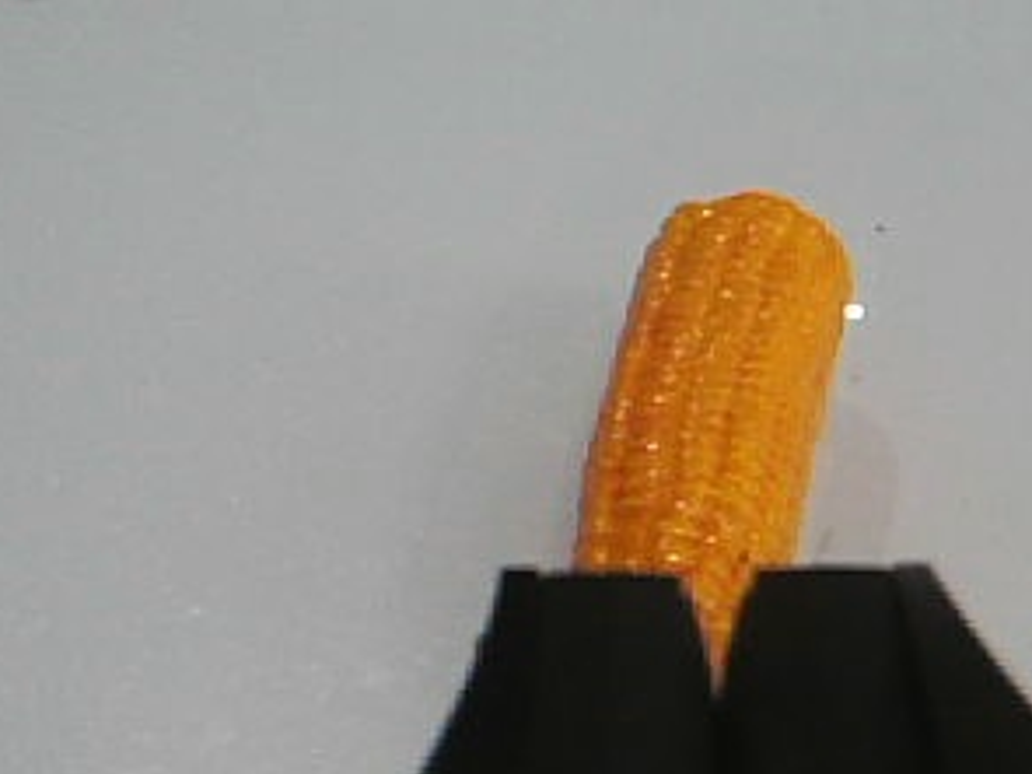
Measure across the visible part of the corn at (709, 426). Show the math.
Real span ~ 4.2 cm
Edge pixels: (603, 401), (817, 452)
Span in pixels = sqrt((817 - 603)**2 + (452 - 401)**2) = 220 px
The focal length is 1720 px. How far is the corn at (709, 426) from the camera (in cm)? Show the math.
Depth = focal length * real span / span in pixels = 1720 * 4.2 / 220 = 32.8 cm
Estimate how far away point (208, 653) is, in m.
0.32
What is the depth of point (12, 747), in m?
0.30
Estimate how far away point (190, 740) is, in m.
0.30
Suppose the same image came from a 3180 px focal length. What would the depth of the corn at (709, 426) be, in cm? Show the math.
Depth = focal length * real span / span in pixels = 3180 * 4.2 / 220 = 60.7 cm
